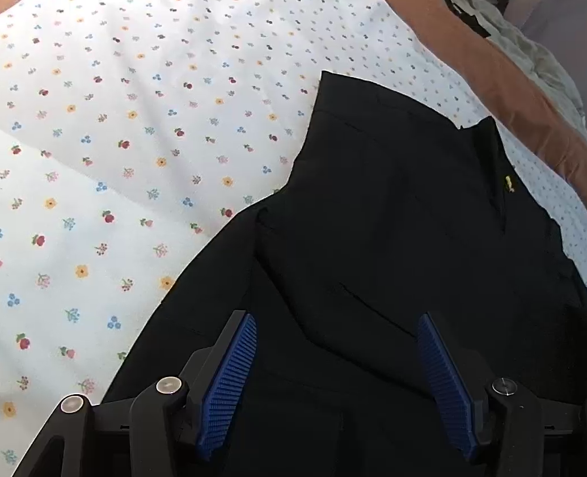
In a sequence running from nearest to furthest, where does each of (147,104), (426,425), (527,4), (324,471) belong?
(324,471) → (426,425) → (147,104) → (527,4)

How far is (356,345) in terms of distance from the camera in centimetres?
19.6

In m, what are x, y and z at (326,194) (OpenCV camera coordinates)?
(0.021, -0.028, 0.226)

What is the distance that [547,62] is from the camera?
753 millimetres

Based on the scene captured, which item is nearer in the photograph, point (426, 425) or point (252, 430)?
point (252, 430)

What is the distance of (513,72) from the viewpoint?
1.689 ft

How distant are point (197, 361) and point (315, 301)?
4.49 inches

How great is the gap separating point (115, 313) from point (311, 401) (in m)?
0.108

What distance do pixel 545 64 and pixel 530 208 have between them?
71.9cm

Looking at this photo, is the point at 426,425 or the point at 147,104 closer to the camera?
the point at 426,425

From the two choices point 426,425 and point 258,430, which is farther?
point 426,425

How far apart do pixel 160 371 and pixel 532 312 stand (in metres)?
0.350

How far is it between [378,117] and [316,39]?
143mm

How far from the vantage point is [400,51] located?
0.433 m

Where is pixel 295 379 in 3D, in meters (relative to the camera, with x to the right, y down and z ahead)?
(0.000, 0.073, 0.171)

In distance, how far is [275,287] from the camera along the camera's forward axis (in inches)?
7.62

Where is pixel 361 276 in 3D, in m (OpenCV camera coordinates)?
(0.043, 0.024, 0.219)

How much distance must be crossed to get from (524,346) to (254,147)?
300 millimetres

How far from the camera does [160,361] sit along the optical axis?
140 millimetres

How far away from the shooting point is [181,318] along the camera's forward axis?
0.505 feet

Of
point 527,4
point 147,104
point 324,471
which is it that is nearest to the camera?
point 324,471

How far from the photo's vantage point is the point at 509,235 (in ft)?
1.126

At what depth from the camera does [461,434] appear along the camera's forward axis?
63mm
